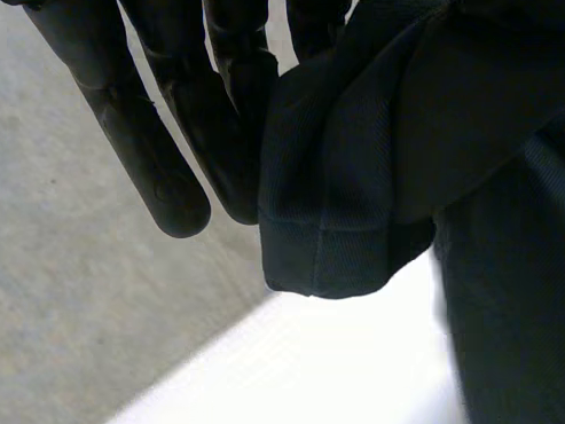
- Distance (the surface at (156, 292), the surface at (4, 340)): 19.6 centimeters.
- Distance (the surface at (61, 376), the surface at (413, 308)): 48.2 centimeters.
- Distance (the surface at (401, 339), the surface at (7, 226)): 51.9 centimeters.
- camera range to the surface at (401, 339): 55.2 centimeters.
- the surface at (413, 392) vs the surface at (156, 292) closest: The surface at (413, 392).
